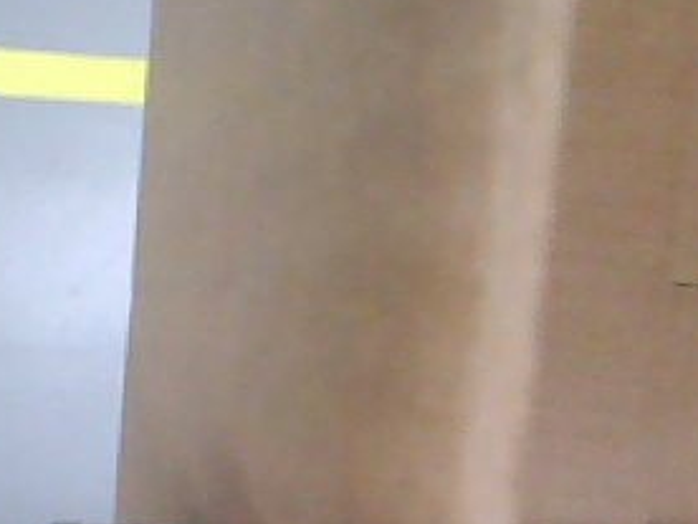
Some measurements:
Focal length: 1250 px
- How far from the camera would you say pixel (509,317) is? Reply in plain English.
- Relative to the camera, pixel (509,317) sits at a depth of 6.3cm.
- Looking at this photo, is pixel (689,221) or pixel (345,122) farther from where the picture was taken? Reply in plain English.
- Of pixel (689,221) and pixel (345,122), the one sitting further away is pixel (689,221).
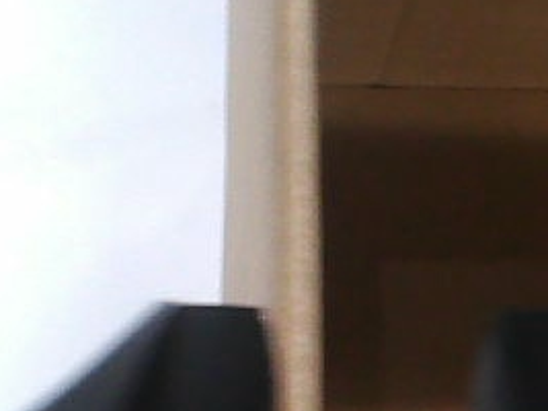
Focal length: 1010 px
- How far from the camera would you say pixel (489,19) is? Reply in plain English.
- Relative to the camera, pixel (489,19) sits at a depth of 38.9cm.
- Looking at this photo, is pixel (429,290) or pixel (310,348) farther from where the picture was taken? Reply in plain English.
- Of pixel (429,290) and pixel (310,348), the one sitting further away is pixel (429,290).
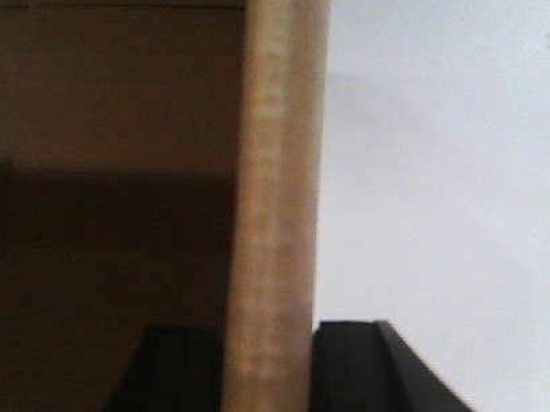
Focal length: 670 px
- How far from the camera would you say pixel (14,387) is? Reply in plain English.
- Relative to the camera, pixel (14,387) sits at a depth of 32.0cm.
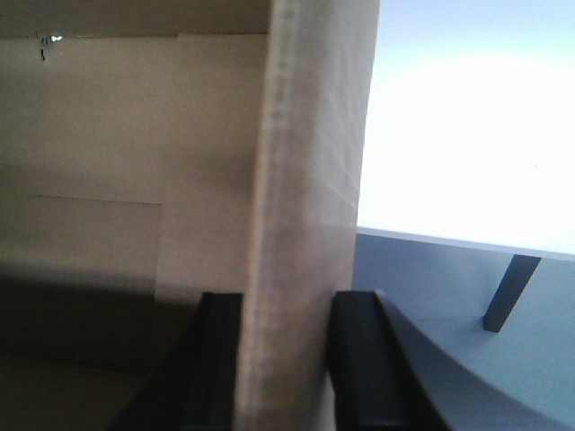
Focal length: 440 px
- How far from the camera would you say pixel (74,36) is? Reply in plain English.
- Relative to the camera, pixel (74,36) sits at a depth of 36.3cm.
